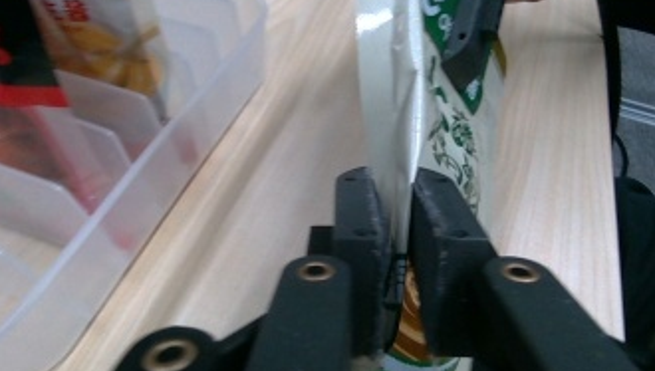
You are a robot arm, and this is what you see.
Query: Which is nearer to us in this shot, the point at [249, 201] or the point at [624, 272]?
Result: the point at [249, 201]
Query: Need depth of the point at [540, 350] from the camera.
Result: 2.1 inches
Query: How far off is the point at [642, 241] from whoever took this picture?
Result: 11.1 inches
Query: How much farther from the viewer is the point at [207, 177] than the point at [219, 304]?
Result: 1.7 inches
Query: Kindly provide the distance between the point at [624, 272] and the point at [249, 201].
Result: 9.6 inches
Query: distance from the point at [540, 350] to the point at [231, 270]?
Result: 6.6 inches
Query: What's the distance to the point at [231, 270] from the camera position?
Result: 8.0 inches
